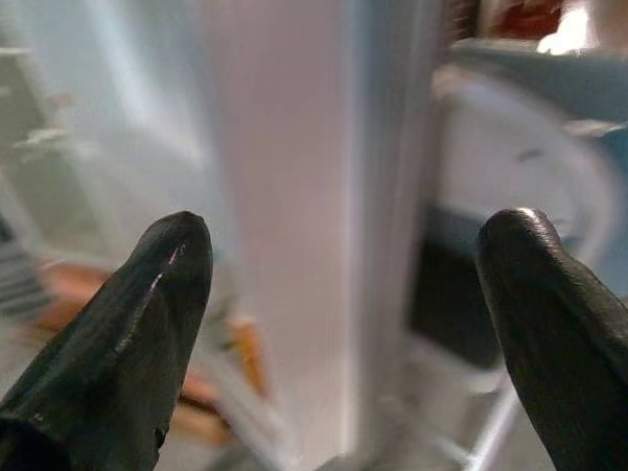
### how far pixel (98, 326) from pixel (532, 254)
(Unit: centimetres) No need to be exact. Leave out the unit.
8

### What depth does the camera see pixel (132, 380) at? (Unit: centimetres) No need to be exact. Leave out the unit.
6

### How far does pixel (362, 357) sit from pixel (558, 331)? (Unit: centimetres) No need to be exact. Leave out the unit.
29

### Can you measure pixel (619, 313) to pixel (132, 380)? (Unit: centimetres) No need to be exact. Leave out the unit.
8

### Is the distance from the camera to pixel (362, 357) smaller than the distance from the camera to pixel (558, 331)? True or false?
False.

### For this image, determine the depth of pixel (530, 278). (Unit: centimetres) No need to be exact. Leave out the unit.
8

